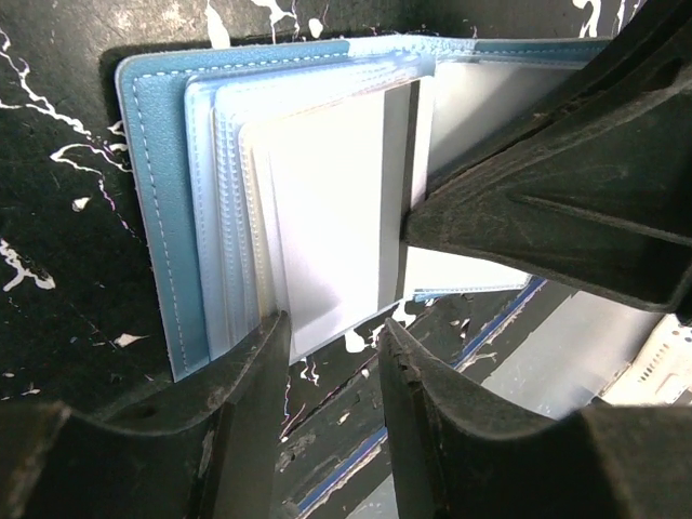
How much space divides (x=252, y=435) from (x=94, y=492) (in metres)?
0.054

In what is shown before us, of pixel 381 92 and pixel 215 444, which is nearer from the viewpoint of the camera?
pixel 215 444

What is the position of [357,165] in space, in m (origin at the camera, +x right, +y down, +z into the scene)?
(0.003, -0.028, 0.141)

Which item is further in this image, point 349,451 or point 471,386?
point 349,451

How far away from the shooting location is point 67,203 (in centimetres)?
10.2

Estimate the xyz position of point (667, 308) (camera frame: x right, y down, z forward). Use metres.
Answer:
(0.091, 0.014, 0.133)

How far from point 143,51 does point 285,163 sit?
44 millimetres

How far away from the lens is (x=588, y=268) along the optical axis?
143mm

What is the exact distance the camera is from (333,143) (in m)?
0.133

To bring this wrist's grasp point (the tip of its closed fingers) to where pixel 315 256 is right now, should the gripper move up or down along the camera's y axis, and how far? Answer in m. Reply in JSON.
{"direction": "up", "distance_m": 0.020}

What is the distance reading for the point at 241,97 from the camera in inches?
4.39

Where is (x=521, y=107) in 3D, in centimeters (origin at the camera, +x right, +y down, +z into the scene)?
(6.0, -5.2, 16.0)

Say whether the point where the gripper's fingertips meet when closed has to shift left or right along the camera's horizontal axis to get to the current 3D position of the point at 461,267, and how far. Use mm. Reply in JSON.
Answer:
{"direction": "right", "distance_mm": 52}

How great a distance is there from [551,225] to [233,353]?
10.1 cm

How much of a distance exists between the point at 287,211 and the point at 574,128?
0.080 meters

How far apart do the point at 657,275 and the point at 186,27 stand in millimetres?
140

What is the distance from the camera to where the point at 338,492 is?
10.49 inches

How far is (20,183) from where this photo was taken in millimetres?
94

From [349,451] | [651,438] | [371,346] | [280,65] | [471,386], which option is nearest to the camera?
[651,438]

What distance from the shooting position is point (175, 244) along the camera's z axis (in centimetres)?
12.0

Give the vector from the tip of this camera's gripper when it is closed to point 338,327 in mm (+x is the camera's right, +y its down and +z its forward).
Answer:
(3, 6, 22)

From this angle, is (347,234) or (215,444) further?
(347,234)

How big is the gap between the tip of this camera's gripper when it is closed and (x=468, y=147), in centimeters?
7.5

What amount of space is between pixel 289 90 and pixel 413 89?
0.041m

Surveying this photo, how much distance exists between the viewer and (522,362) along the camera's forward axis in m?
0.372

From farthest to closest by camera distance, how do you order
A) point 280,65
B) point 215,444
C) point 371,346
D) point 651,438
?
point 371,346, point 280,65, point 215,444, point 651,438

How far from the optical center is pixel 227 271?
13.2cm
